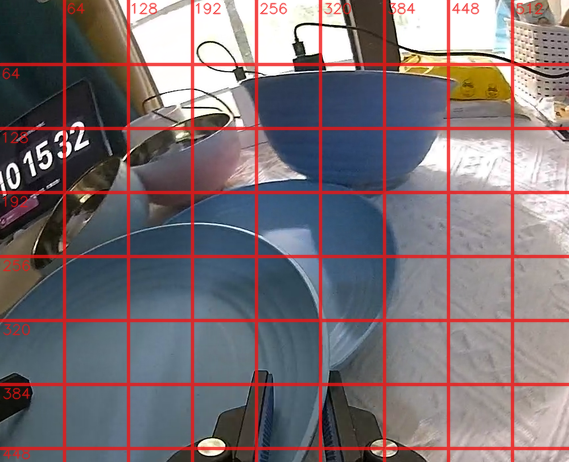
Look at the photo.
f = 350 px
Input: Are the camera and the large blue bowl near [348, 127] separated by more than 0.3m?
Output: No
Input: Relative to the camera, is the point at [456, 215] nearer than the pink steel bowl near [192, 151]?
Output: Yes
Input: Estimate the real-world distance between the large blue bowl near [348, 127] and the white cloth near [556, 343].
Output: 0.168m
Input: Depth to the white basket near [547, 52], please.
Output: 0.280m
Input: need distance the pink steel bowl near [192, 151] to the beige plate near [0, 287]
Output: 0.326m
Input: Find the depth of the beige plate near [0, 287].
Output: 0.344m
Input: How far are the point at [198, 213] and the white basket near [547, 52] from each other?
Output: 0.416m
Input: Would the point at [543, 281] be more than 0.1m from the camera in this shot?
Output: Yes
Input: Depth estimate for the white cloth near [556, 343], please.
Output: 0.127m
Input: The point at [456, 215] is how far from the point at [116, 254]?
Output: 0.224m
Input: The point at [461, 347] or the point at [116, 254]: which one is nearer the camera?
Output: The point at [461, 347]
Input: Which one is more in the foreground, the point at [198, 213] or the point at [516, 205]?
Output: The point at [516, 205]
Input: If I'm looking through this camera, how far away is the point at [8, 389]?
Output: 0.123m
